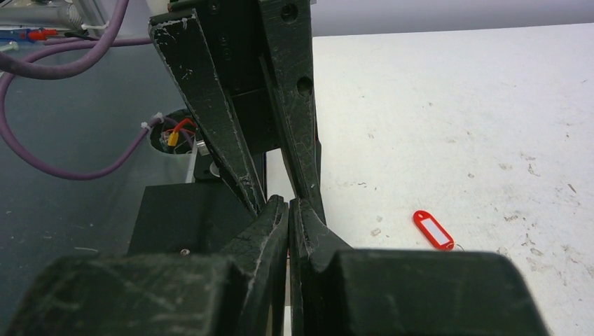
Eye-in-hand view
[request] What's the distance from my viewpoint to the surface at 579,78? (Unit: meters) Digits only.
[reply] 0.488
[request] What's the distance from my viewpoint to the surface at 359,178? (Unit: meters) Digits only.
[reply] 0.354
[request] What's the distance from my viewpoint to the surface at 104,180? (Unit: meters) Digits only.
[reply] 0.355
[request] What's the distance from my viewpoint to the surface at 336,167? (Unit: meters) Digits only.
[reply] 0.365
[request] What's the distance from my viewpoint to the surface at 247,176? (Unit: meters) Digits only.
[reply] 0.146
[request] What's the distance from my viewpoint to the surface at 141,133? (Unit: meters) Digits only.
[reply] 0.399
